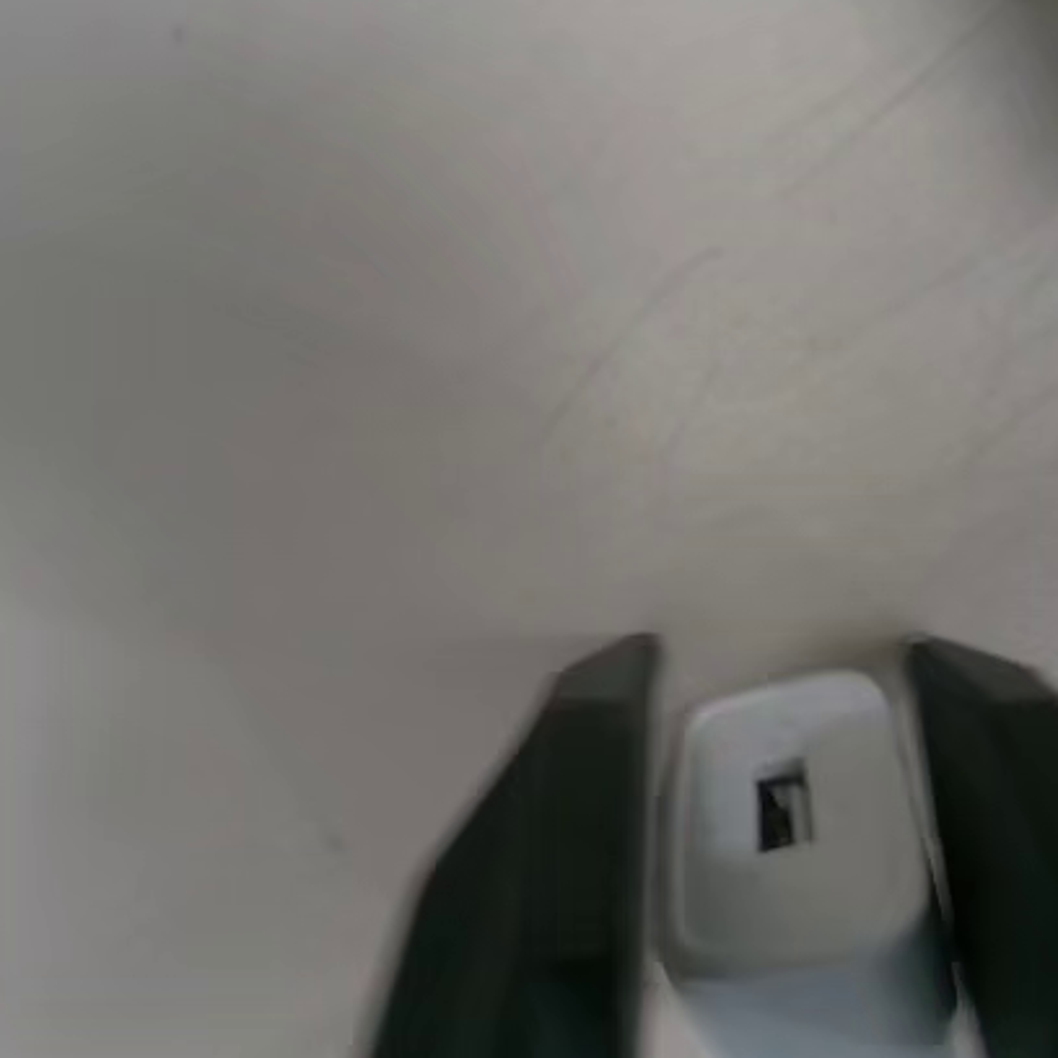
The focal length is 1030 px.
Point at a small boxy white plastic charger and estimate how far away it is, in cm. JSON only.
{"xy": [789, 838], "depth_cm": 9.3}
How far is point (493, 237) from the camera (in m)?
0.083
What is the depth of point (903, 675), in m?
0.102
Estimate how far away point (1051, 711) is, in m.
0.089
